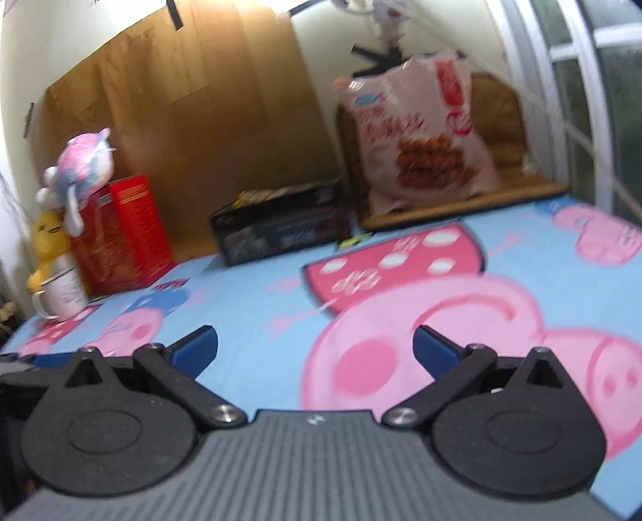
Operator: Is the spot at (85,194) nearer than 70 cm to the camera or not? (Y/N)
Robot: Y
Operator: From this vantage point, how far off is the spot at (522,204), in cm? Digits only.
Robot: 33
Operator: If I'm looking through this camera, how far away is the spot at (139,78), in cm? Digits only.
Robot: 45
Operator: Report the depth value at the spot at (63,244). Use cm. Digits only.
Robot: 47
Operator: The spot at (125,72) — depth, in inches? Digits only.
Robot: 18
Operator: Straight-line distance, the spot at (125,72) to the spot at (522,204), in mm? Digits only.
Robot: 762
